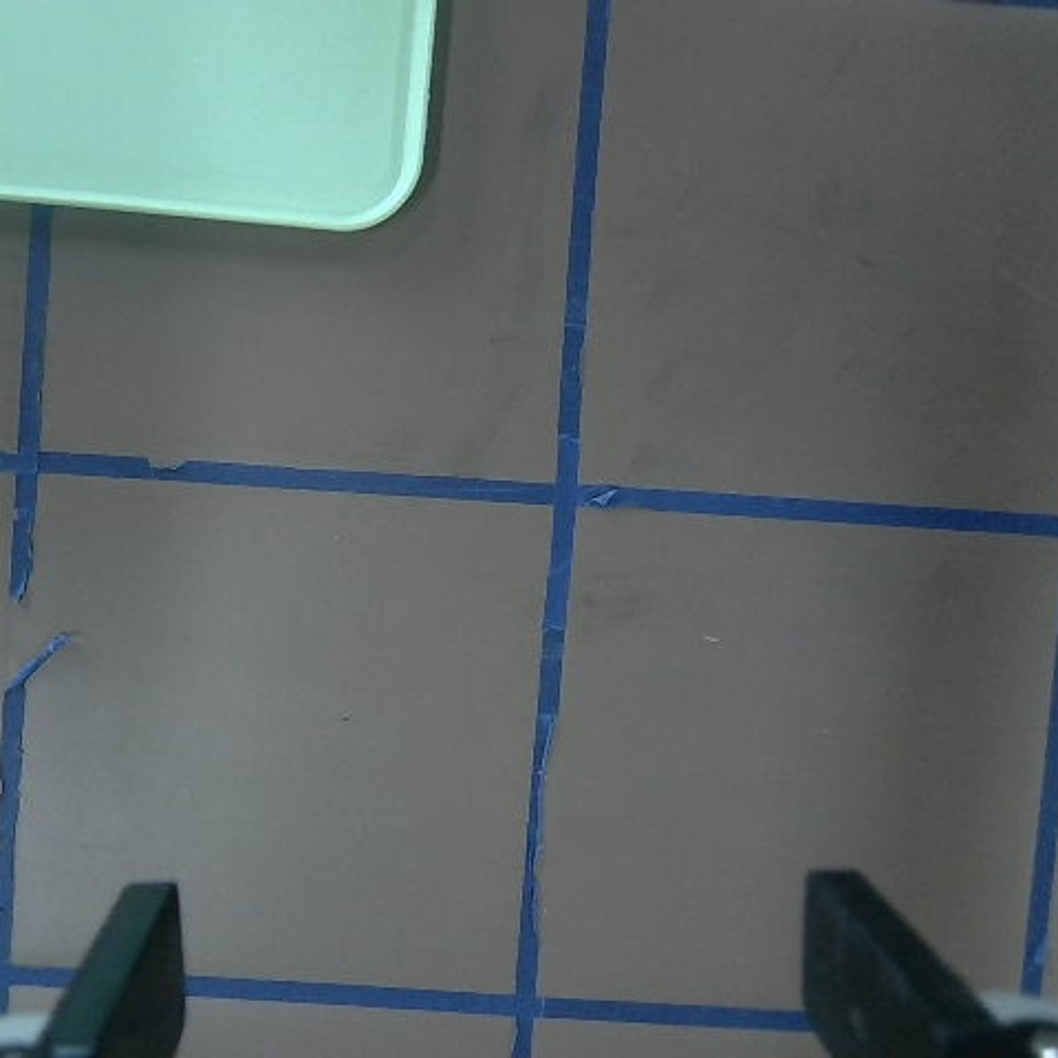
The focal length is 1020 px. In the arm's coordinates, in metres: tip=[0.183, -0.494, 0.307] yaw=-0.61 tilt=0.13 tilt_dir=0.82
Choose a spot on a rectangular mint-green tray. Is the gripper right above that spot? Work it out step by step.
Rectangular mint-green tray: at (276, 111)
Where the gripper would land: (432, 675)
Gap right in the picture ≈ -0.063 m
Gap up in the picture ≈ 0.254 m
Picture right, in the arm's axes = (cos(yaw), sin(yaw)) = (cos(-0.61), sin(-0.61)) = (0.820, -0.573)
Picture up, in the arm's axes = (-sin(yaw), cos(yaw)) = (0.573, 0.820)
Move = gap right * picture right + gap up * picture up = -0.063 * (0.820, -0.573) + 0.254 * (0.573, 0.820) = (0.094, 0.244) m
Goal = tip + move = (0.183, -0.494) + (0.094, 0.244) = (0.277, -0.250) m
Distance to move = sqrt(0.094^2 + 0.244^2) = 0.261 m
Lined up (within 0.02 m)? 0.261 >= 0.02, so no
